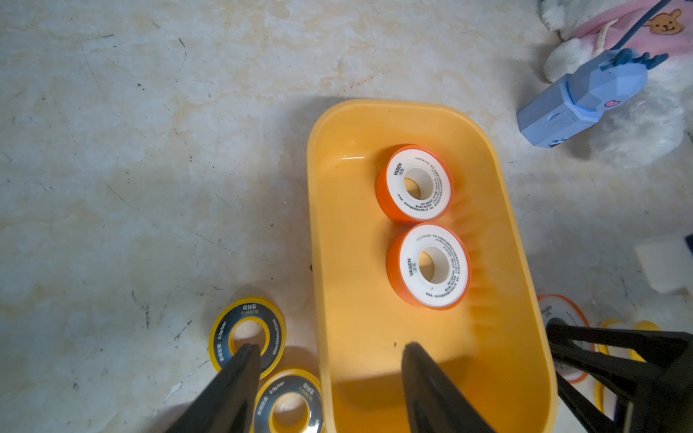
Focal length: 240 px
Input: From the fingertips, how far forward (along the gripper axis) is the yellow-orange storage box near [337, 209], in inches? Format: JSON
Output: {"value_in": 5.7}
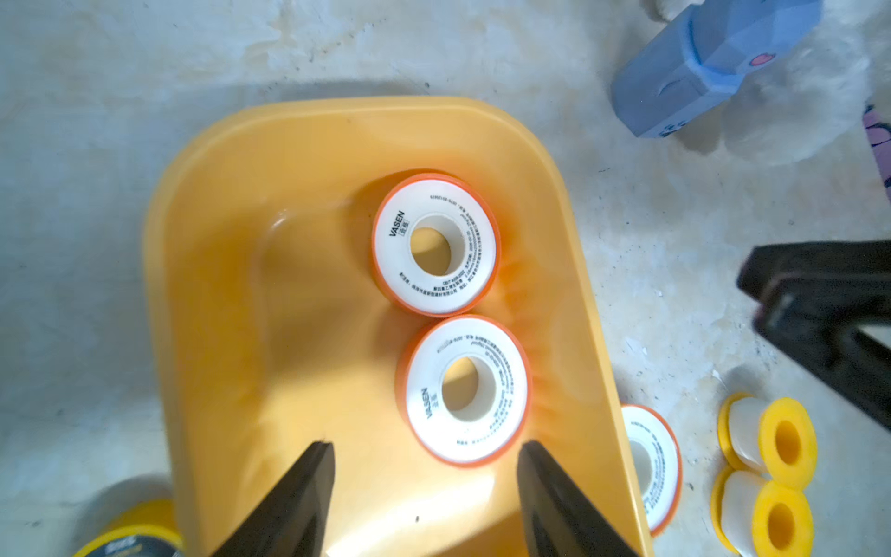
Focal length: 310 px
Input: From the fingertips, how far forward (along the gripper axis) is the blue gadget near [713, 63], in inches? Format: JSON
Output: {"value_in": 6.5}
